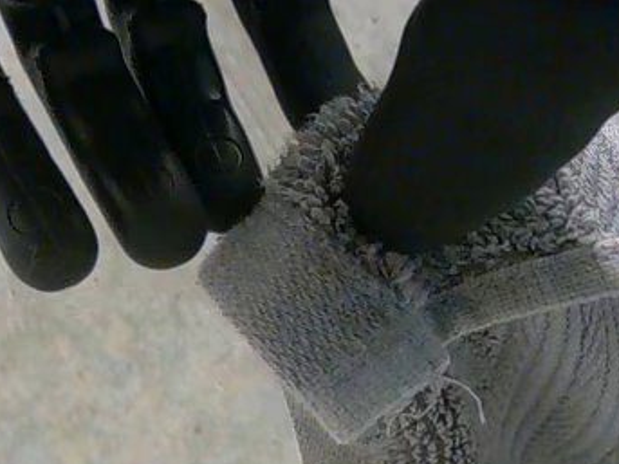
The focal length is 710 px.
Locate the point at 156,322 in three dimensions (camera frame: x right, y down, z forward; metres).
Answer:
(-0.139, 0.082, 0.627)

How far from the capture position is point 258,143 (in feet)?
2.177

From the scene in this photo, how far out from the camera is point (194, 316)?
63.7 cm

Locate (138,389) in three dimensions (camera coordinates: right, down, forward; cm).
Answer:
(-15.4, 14.1, 62.0)

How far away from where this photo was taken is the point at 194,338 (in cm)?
63.6

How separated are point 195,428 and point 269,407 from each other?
0.071m

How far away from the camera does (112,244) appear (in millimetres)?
620

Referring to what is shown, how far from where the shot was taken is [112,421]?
612 millimetres

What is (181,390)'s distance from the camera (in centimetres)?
63.0

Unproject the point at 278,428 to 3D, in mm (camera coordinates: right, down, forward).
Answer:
(-29, 184, 653)

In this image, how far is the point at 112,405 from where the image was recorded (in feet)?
2.012

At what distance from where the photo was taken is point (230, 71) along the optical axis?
2.161ft

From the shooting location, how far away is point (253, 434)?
647 millimetres
